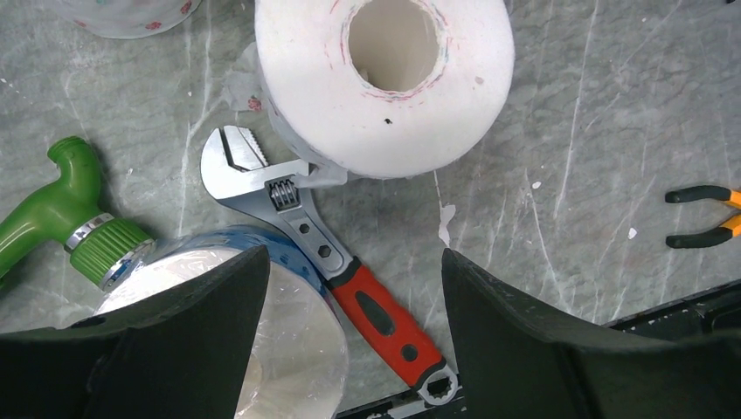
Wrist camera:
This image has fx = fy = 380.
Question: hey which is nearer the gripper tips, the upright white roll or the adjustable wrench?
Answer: The upright white roll.

